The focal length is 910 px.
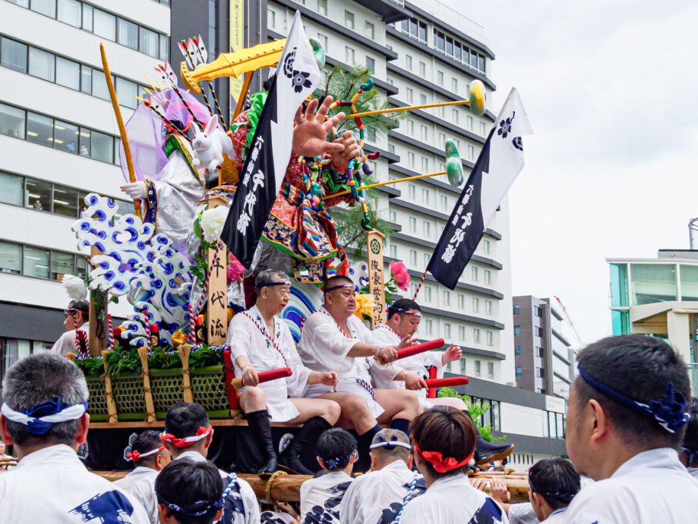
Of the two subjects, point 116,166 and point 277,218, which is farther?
point 116,166

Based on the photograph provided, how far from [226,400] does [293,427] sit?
0.55m

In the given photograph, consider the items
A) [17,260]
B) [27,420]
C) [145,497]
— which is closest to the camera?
[27,420]

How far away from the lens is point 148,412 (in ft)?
23.7

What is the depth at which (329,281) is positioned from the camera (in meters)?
7.39

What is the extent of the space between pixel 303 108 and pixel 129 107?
18348 mm

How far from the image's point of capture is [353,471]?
7.12 meters

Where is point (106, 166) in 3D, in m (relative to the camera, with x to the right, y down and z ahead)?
(-6.54, -2.59, 24.59)

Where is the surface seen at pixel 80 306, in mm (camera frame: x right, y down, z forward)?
(-2697, 447, 9150)

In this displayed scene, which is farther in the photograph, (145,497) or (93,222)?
(93,222)

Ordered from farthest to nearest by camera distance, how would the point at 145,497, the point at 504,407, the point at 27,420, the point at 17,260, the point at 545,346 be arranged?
the point at 545,346 > the point at 504,407 > the point at 17,260 > the point at 145,497 > the point at 27,420

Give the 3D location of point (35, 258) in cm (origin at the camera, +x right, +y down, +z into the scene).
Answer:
(-784, -10, 2274)

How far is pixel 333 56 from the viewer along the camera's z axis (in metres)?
41.1

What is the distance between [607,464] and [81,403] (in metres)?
1.50

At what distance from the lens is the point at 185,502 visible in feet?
10.8

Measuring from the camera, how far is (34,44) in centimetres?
2298

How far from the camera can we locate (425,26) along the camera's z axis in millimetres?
49485

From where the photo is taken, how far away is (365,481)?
13.8 ft

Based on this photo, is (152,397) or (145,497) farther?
(152,397)

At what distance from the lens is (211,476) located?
3.35 metres

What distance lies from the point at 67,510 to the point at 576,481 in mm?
2154

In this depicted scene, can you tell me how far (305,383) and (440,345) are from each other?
44.0 inches

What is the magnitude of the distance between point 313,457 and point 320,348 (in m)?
0.87
